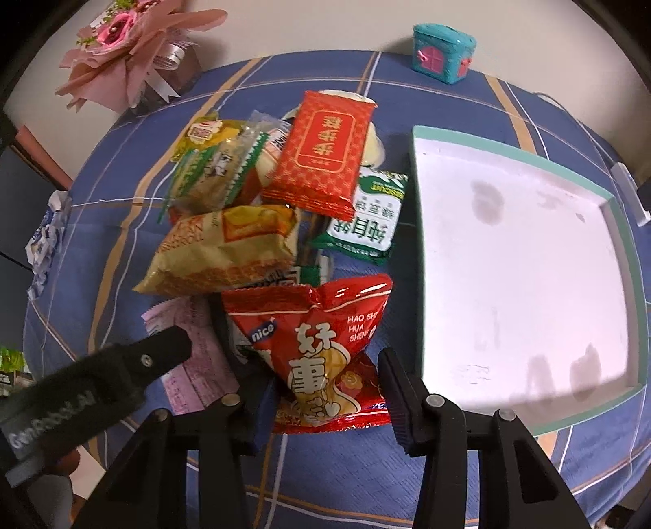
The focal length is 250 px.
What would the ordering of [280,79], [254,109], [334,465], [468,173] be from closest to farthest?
[334,465] < [468,173] < [254,109] < [280,79]

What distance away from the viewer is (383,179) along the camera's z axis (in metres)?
0.159

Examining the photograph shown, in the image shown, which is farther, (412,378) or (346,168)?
(346,168)

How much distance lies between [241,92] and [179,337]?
35.2 cm

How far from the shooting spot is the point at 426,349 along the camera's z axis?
122 mm

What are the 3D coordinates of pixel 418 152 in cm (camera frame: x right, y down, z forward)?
(7.9, -11.9, 18.9)

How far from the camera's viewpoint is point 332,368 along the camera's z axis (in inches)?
3.49

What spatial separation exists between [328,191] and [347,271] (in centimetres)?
5.5

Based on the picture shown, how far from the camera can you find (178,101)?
0.989 ft

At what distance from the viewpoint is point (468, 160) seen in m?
0.183

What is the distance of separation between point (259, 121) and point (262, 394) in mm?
199

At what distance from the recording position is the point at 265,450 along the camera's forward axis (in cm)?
13.5

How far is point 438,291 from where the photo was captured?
15.6 cm

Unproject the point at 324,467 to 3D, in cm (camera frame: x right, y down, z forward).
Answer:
(-0.3, 11.5, 12.9)

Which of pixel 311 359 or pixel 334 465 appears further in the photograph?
pixel 334 465

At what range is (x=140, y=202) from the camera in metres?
0.218

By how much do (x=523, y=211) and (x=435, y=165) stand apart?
0.298ft

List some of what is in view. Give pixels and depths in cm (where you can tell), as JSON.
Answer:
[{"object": "red snack bag", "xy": [322, 346], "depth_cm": 8.8}, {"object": "pink bouquet", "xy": [134, 53]}, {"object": "green biscuit packet", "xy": [366, 220], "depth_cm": 15.1}, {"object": "yellow-orange bag", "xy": [228, 248], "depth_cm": 11.7}, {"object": "teal toy box", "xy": [444, 53]}, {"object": "red flat packet", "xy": [326, 151], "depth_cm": 14.9}]
